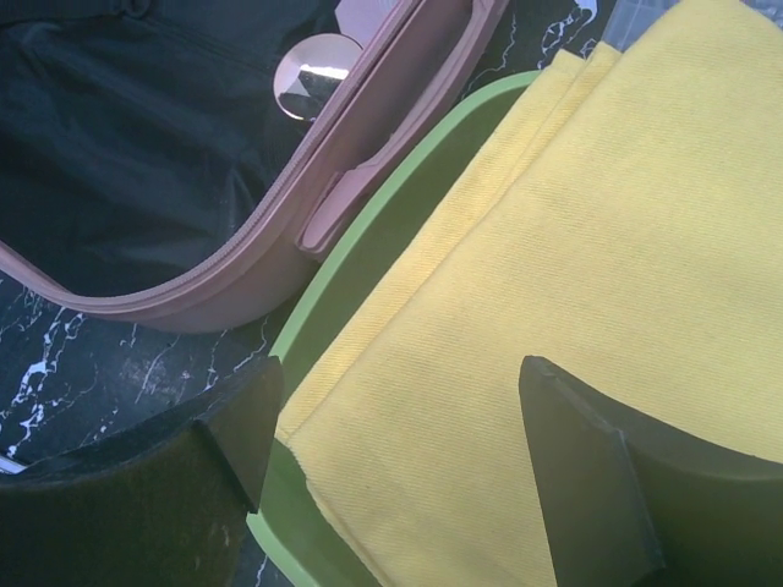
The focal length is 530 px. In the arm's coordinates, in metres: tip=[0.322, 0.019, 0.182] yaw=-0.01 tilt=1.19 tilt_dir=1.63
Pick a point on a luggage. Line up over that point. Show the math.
Luggage: at (98, 149)
Spot straight below the gripper: (426, 392)
Error right in the picture ~ -0.254 m
Error up in the picture ~ 0.199 m
Picture right, in the arm's axes = (cos(yaw), sin(yaw)) = (cos(-0.01), sin(-0.01)) = (1.000, -0.010)
Picture up, in the arm's axes = (-sin(yaw), cos(yaw)) = (0.010, 1.000)
Move = error right * picture right + error up * picture up = -0.254 * (1.000, -0.010) + 0.199 * (0.010, 1.000) = (-0.252, 0.202) m
New position = tip + move = (0.322, 0.019) + (-0.252, 0.202) = (0.070, 0.221) m
Length of the move = sqrt((-0.252)**2 + 0.202**2) = 0.323 m
Lined up to begin with (within 0.02 m)? 0.323 >= 0.02, so no
